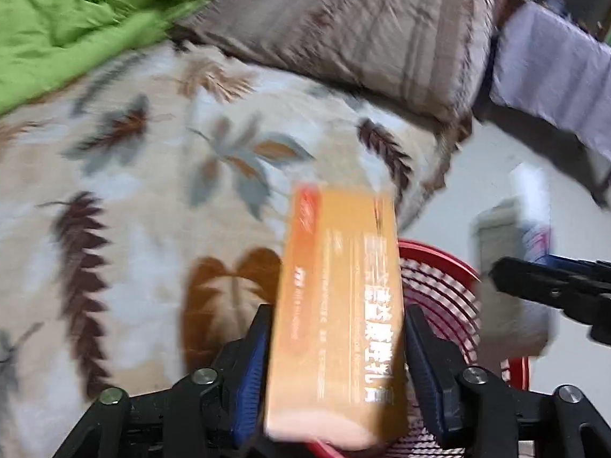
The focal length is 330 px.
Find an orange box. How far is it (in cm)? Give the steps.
Position in the image: (338, 299)
Opposite edges: (274, 309), (402, 324)
Size in pixels = √((402 − 274)² + (324 − 309)²) = 129 px
Physical size ≈ 4.3 cm
Distance from the camera = focal length × physical size ÷ size in pixels = 330 × 4.3 ÷ 129 = 11.0 cm
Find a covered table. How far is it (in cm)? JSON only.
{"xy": [578, 86], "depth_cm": 125.9}
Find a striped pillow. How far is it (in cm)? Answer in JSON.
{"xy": [370, 22], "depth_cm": 46.5}
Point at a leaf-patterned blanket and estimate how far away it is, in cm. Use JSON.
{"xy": [76, 203], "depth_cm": 23.7}
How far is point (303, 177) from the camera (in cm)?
33.4
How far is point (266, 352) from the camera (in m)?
0.10
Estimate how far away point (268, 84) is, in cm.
46.5
